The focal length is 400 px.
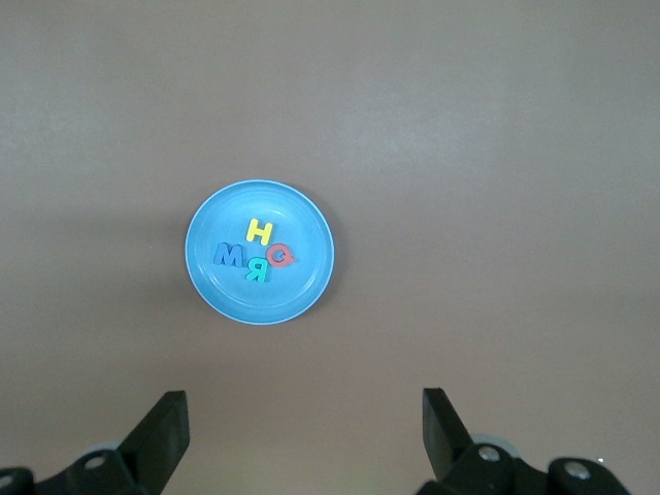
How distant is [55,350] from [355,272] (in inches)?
17.77

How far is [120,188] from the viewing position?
0.534m

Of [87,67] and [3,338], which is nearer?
[87,67]

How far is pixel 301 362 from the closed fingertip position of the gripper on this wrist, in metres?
0.435

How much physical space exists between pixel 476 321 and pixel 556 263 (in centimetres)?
13.7

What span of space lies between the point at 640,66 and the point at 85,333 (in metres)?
0.840

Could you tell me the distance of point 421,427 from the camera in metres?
0.606

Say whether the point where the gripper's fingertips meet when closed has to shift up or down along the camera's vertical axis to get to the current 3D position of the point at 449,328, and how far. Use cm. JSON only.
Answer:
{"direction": "down", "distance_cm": 5.5}

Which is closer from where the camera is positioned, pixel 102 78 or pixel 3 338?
pixel 102 78

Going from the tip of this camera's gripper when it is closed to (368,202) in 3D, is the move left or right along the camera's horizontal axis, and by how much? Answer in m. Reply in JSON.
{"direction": "right", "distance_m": 0.060}

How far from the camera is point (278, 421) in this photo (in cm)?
60.1

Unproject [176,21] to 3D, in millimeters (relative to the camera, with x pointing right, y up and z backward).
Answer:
(-195, 287, -497)

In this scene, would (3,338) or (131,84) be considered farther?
(3,338)

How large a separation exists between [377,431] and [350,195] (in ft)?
1.182

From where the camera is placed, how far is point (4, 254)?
1.802 ft

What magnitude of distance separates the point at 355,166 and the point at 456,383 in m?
0.351

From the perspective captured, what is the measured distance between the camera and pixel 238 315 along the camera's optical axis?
54.7cm

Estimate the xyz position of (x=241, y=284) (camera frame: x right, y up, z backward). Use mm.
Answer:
(-125, -48, -554)

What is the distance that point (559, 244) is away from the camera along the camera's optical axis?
1.822ft

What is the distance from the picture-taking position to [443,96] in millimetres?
517

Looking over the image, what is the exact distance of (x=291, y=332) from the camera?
57.5 cm

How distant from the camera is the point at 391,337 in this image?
57.8cm

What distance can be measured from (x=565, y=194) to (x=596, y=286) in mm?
144

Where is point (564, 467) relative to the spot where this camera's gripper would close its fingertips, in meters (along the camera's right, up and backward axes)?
(0.067, 0.007, 0.068)

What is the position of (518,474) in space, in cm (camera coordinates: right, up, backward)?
(4.6, -5.6, -9.9)
